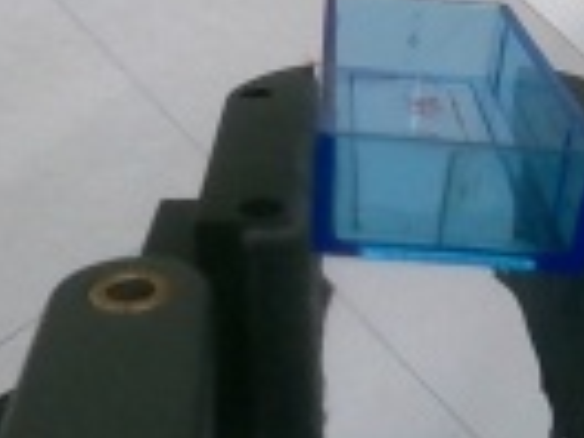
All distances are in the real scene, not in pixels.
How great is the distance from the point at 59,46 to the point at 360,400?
10.5cm

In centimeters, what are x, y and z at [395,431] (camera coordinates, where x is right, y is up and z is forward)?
(2.1, -4.3, 19.2)

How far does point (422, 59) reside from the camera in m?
0.135

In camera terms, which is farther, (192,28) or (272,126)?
(192,28)

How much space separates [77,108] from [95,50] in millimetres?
17

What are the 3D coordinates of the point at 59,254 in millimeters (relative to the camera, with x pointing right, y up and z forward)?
(-47, -7, 198)

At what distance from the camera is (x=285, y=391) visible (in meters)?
0.085

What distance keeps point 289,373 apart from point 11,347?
11.6 cm

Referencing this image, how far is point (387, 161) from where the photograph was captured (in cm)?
9.1

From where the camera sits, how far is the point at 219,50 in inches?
9.11

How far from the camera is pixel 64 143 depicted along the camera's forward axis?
21.1cm

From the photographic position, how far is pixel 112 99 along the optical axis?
0.219 meters

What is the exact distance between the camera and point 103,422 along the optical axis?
6.4 centimetres

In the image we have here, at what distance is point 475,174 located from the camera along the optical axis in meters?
0.090

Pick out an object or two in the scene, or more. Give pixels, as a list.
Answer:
- blue cap [453, 134]

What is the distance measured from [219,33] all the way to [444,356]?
0.095 metres
